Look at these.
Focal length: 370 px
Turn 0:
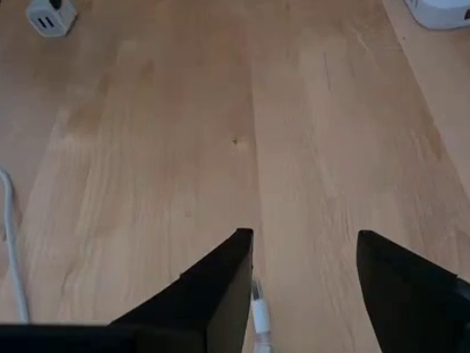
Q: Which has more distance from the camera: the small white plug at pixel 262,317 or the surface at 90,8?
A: the surface at 90,8
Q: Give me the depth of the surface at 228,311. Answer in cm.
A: 7.2 centimeters
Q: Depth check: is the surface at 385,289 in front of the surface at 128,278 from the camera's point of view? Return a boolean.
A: true
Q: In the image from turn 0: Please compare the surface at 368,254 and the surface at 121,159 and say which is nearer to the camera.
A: the surface at 368,254
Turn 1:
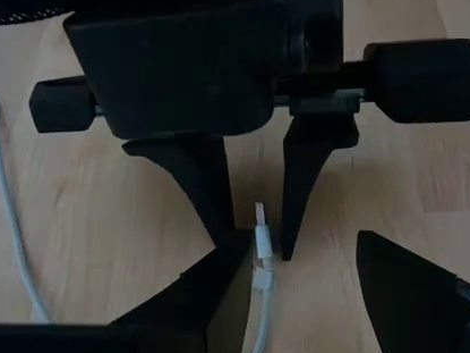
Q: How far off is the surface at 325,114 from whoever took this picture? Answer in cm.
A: 15.7 centimeters
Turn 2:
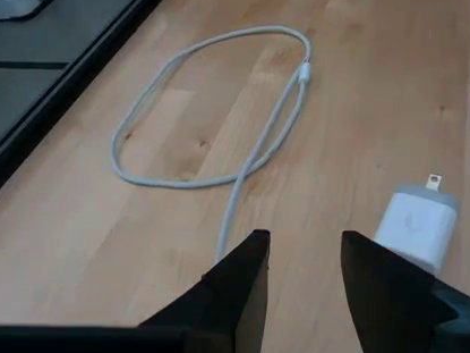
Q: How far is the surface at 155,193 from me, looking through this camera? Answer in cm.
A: 26.9 centimeters
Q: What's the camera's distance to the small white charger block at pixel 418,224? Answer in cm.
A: 18.1 centimeters
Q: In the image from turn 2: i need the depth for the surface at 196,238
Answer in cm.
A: 23.6 centimeters
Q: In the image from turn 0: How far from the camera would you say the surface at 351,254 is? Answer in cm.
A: 21.3 centimeters
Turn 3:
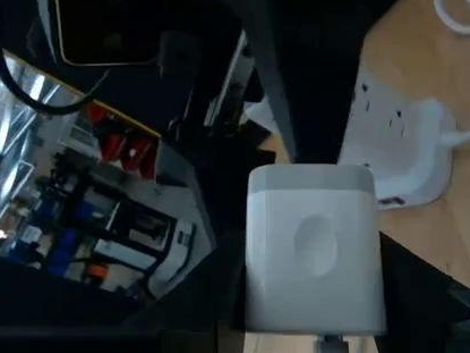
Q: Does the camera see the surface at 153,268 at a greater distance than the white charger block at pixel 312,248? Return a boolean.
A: true
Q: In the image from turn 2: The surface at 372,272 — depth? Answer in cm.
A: 7.6 centimeters
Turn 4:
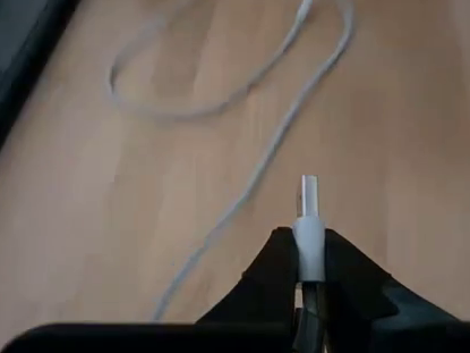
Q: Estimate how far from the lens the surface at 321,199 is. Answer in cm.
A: 19.0 centimeters
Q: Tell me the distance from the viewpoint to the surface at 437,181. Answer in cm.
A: 17.1 centimeters
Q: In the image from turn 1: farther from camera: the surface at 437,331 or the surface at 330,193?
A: the surface at 330,193
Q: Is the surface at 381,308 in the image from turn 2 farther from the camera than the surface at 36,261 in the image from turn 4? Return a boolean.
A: false
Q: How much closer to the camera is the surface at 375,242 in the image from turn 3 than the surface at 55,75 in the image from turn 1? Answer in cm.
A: 20.3 centimeters
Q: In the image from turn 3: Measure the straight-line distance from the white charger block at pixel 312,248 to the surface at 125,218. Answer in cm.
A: 327.4 centimeters
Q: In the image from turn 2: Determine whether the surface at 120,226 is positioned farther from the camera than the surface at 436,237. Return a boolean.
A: true
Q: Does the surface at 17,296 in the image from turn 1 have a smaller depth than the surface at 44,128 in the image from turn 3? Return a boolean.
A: true
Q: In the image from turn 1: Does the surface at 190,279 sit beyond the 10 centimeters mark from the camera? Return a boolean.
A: false
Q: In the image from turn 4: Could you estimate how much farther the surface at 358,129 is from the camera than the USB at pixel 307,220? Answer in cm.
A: 10.4 centimeters
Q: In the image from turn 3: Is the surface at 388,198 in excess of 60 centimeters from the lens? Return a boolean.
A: false
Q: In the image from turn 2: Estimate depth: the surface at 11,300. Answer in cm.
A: 24.7 centimeters
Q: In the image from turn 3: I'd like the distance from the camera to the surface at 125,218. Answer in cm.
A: 319.7 centimeters
